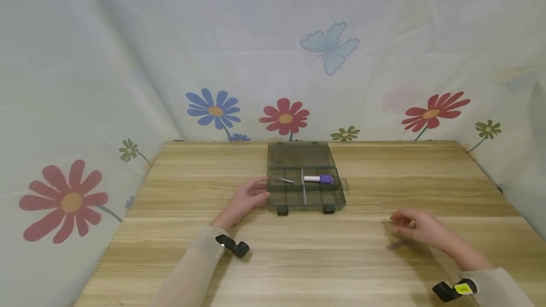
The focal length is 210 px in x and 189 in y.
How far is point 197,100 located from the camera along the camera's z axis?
0.586 metres

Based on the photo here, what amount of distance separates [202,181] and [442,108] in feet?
2.379

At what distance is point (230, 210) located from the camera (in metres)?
0.471

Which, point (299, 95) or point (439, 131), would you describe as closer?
point (299, 95)

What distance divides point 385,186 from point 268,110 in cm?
41.3

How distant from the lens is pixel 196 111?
61.9 centimetres

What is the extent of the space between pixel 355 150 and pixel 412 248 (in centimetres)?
34.0

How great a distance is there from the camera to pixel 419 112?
2.004ft

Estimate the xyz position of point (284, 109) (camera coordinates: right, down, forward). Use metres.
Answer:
(0.019, -0.145, 0.609)

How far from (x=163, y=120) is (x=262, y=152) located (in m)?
0.323

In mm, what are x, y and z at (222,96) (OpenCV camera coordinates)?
(-150, -176, 567)

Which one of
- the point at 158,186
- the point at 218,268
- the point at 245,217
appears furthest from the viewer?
the point at 158,186

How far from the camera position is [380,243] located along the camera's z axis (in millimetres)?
480

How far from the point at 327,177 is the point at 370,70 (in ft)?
1.046

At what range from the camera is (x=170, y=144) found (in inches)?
29.33

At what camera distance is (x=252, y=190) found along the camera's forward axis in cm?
56.3

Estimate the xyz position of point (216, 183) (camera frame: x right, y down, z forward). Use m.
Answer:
(-0.175, 0.092, 0.598)

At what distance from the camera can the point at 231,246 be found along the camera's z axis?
0.424 meters

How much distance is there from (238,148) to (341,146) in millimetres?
350

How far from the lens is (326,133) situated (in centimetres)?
69.6

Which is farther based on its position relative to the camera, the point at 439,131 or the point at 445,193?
the point at 439,131

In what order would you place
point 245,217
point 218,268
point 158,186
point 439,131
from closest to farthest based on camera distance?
1. point 218,268
2. point 245,217
3. point 158,186
4. point 439,131

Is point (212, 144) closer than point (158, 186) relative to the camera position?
No
